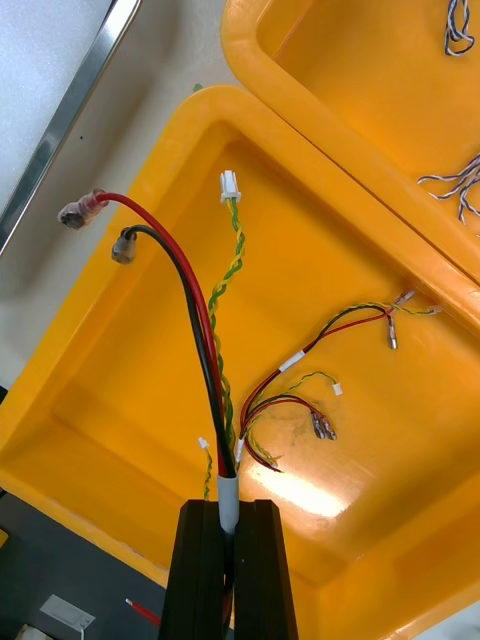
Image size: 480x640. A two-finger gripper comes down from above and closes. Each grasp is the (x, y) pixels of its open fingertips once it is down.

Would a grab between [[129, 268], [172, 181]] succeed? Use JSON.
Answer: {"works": false, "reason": "slips"}

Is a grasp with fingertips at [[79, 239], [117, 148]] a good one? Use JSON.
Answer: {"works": true}

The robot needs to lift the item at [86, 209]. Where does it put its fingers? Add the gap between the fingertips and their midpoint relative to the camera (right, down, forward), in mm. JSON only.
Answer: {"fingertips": [[85, 171], [129, 231]], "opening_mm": 32, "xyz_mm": [-57, -55, 183]}

